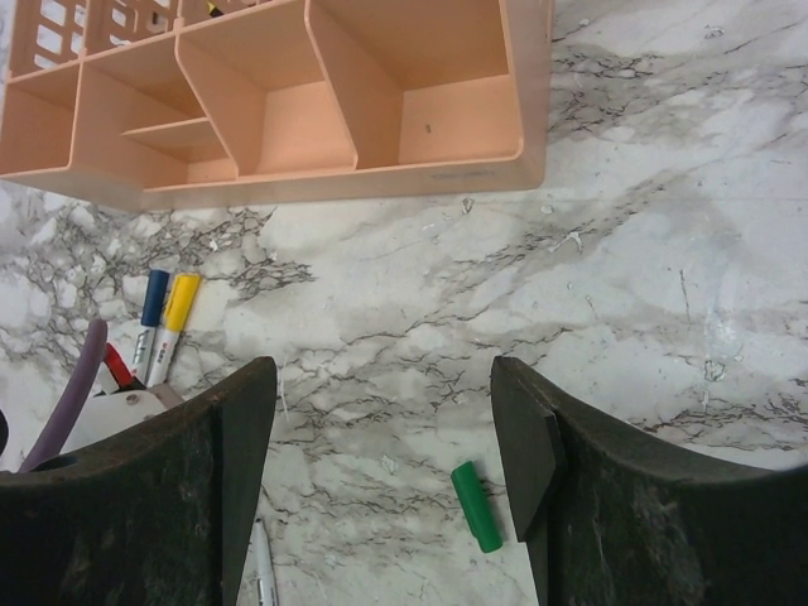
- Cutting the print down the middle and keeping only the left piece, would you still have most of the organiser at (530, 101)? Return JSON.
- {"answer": "no"}
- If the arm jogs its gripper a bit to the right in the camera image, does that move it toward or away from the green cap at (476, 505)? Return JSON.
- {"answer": "toward"}
